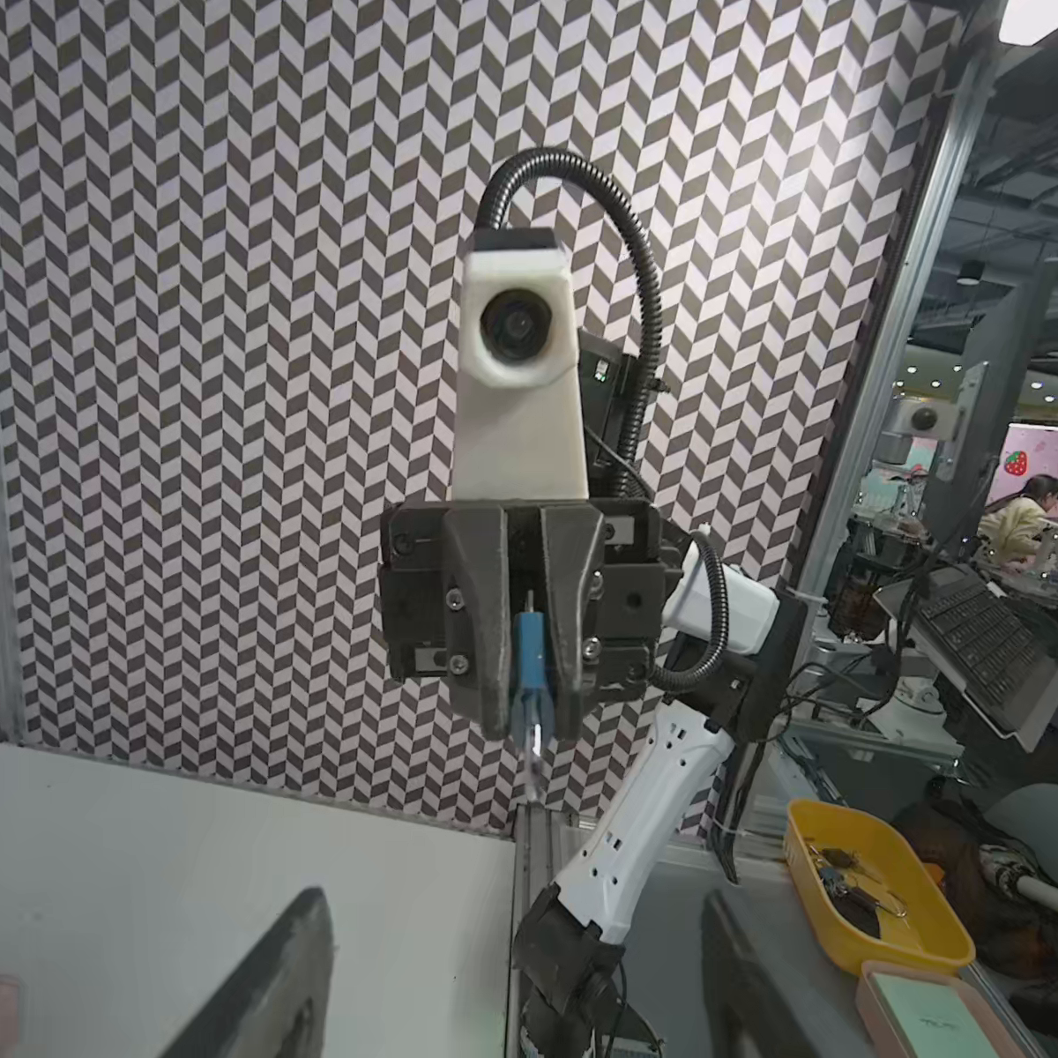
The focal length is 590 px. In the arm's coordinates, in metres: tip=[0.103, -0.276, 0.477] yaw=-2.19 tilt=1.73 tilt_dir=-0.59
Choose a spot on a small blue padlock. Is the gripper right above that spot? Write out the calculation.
Small blue padlock: at (531, 655)
Going straight down, the gripper lands: below the picture
Gap right in the picture ~ 0.003 m
Gap up in the picture ~ 0.053 m
Picture right, in the arm's axes = (cos(yaw), sin(yaw)) = (cos(-2.19), sin(-2.19)) = (-0.580, -0.814)
Picture up, in the arm's axes = (-sin(yaw), cos(yaw)) = (0.814, -0.580)
Move = gap right * picture right + gap up * picture up = 0.003 * (-0.580, -0.814) + 0.053 * (0.814, -0.580) = (0.041, -0.033) m
Target = tip + move = (0.103, -0.276) + (0.041, -0.033) = (0.144, -0.309) m
Length of the move = sqrt(0.041**2 + (-0.033)**2) = 0.053 m
Lined up (within 0.02 m)? 0.053 >= 0.02, so no
